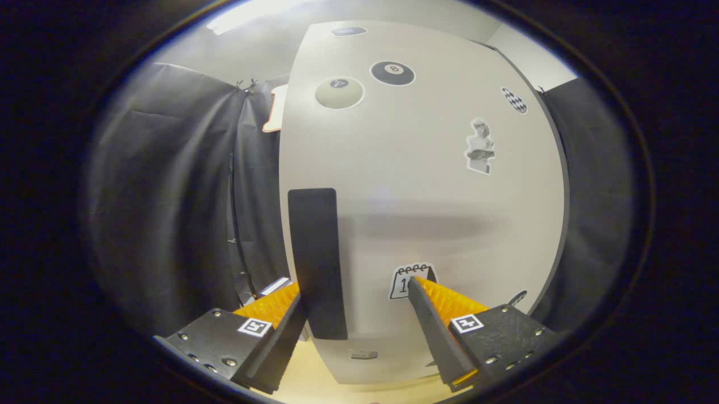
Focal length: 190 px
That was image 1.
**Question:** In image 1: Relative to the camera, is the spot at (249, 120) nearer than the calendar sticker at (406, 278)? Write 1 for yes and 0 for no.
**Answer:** 0

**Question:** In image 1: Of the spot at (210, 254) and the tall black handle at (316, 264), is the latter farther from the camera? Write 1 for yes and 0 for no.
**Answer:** 0

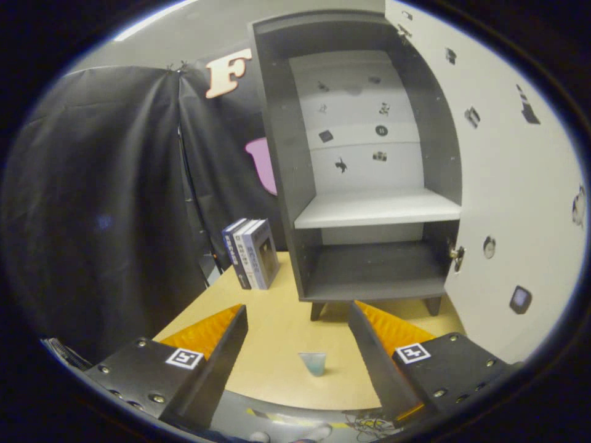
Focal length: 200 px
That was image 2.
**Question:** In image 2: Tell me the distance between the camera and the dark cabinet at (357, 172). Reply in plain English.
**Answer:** That's 56.5 cm.

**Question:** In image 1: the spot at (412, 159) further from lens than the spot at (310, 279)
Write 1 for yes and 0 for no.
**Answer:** 1

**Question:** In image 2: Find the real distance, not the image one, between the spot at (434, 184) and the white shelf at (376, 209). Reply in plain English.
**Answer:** Roughly 22.9 cm in a straight line.

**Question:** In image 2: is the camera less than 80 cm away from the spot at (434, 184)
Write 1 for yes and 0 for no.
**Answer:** 1

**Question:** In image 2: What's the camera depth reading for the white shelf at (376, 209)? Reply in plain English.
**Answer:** Estimated at 37.0 cm.

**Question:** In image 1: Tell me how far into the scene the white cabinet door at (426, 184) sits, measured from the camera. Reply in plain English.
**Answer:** Somewhere near 14.9 cm.

